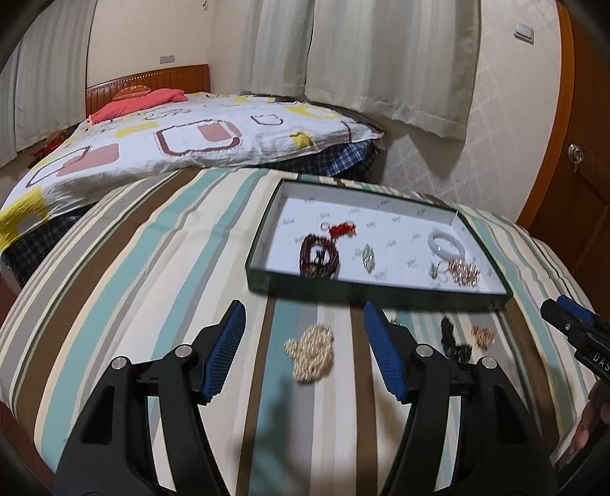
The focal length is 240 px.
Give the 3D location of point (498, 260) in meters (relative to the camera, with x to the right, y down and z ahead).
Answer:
(0.347, 0.026, 0.316)

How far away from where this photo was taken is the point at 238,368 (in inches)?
6.50

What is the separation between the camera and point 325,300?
226 mm

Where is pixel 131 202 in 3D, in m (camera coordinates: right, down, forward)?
(-0.317, -0.079, 0.338)

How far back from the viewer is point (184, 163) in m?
0.499

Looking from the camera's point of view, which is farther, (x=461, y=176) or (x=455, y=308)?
(x=461, y=176)

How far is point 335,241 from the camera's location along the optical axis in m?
0.305

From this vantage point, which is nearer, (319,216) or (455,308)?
(455,308)

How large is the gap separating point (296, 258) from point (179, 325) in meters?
0.149

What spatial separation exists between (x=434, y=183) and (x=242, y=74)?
1.510 meters

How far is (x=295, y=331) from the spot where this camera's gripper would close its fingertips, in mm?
81

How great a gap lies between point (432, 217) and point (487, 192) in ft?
2.030

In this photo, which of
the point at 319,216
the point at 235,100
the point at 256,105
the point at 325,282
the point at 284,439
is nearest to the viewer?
the point at 284,439

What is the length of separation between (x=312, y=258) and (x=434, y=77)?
85.0 cm

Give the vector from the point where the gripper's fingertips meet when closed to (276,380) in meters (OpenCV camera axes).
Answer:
(-0.022, 0.070, 0.031)

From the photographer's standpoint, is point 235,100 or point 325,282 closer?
point 325,282

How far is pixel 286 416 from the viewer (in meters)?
0.139

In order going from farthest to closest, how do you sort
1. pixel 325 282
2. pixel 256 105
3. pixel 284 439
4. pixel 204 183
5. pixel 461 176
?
pixel 256 105
pixel 461 176
pixel 204 183
pixel 325 282
pixel 284 439

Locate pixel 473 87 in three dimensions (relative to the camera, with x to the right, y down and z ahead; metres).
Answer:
(0.640, -0.604, 0.564)

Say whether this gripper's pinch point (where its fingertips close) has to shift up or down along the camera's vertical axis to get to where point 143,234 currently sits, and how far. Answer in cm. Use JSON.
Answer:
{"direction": "up", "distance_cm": 5.2}

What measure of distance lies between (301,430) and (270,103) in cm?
129.2

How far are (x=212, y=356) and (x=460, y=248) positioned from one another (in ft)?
1.240

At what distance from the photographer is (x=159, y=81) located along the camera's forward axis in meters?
1.580

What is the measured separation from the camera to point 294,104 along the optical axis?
1057 millimetres

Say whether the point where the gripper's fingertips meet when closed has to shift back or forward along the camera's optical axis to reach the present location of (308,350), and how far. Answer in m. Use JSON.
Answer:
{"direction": "forward", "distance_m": 0.039}

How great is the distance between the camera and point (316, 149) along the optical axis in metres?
0.775

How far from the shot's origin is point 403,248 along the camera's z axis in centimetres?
31.2
